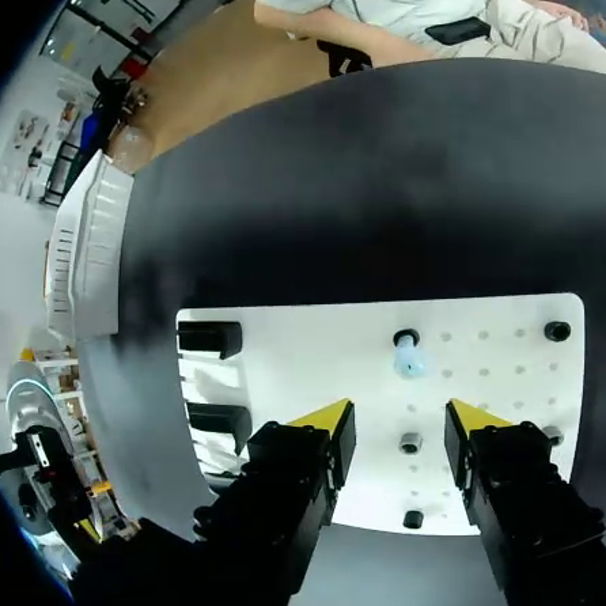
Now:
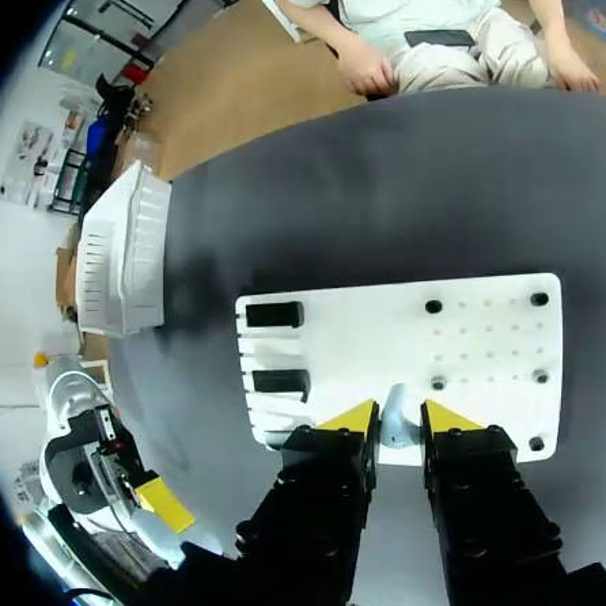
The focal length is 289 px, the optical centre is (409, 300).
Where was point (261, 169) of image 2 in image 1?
[217, 157]
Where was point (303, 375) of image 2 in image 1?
[241, 413]
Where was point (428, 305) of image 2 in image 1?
[401, 335]
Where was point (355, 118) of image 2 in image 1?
[325, 95]
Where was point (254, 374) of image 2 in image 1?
[189, 407]
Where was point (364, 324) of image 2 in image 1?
[316, 356]
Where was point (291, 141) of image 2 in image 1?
[251, 125]
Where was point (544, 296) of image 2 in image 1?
[563, 328]
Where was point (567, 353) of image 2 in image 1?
[586, 401]
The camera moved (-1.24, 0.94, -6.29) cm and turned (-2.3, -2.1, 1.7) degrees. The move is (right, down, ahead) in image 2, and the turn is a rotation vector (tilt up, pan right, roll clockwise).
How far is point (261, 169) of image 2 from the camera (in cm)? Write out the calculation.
In image 1: (217, 157)
Lens distortion: too large to triangulate
Depth by eye ≈ 26.2 cm
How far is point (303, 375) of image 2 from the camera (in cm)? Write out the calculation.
In image 1: (241, 413)
Lens distortion: too large to triangulate
Depth by eye ≈ 22.8 cm
